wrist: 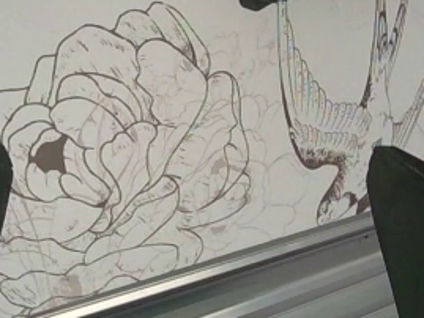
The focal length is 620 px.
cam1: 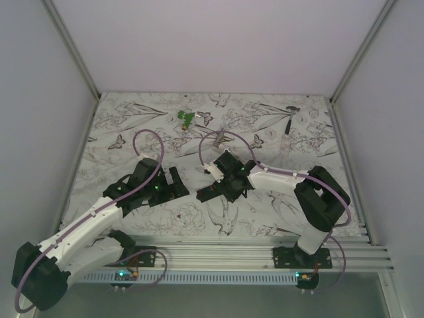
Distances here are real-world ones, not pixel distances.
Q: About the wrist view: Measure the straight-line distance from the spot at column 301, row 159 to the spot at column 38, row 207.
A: 13.5 cm
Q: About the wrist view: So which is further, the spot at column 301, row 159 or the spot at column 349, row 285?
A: the spot at column 349, row 285
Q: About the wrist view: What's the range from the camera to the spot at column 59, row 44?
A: 21.6 cm
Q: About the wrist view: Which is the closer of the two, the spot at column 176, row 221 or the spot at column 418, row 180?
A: the spot at column 418, row 180
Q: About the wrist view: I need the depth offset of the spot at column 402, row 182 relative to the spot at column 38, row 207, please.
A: -11.3 cm
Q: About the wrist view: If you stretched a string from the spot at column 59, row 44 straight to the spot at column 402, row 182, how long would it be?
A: 13.6 cm
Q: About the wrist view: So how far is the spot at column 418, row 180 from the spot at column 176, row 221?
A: 17.5 cm
